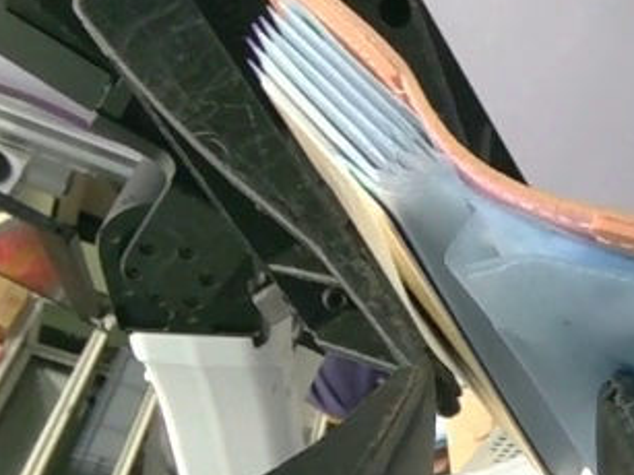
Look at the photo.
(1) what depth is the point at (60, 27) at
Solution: It's roughly 30.5 cm from the lens.
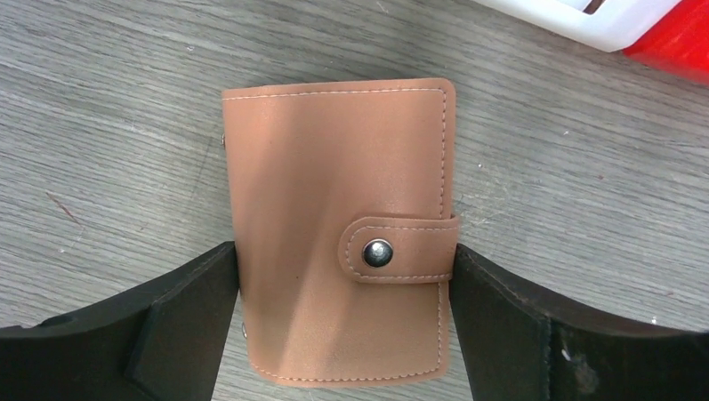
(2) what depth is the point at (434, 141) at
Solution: It's roughly 11.5 cm from the lens.
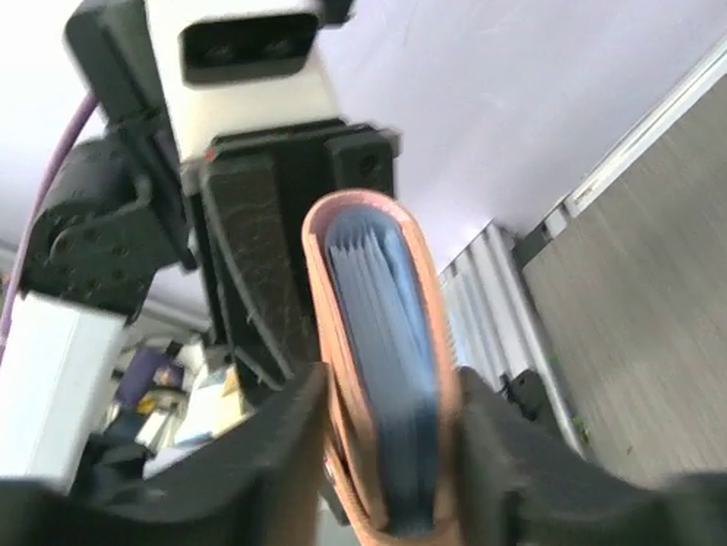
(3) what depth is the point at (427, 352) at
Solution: It's roughly 12.8 cm from the lens.
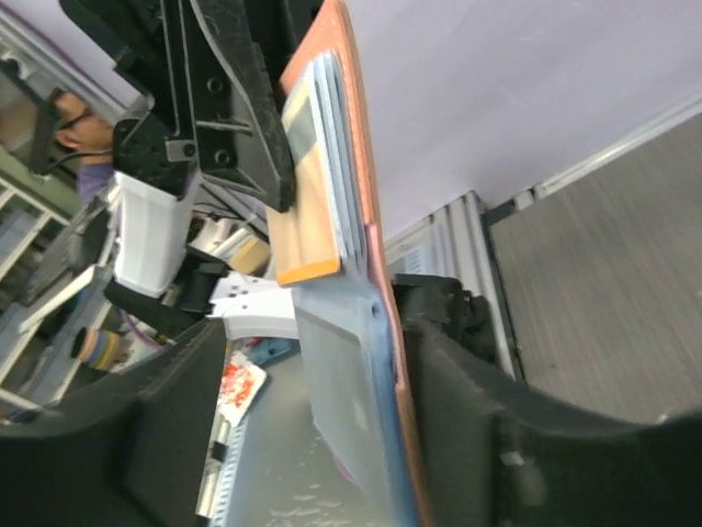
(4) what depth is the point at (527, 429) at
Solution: It's roughly 6.1 cm from the lens.
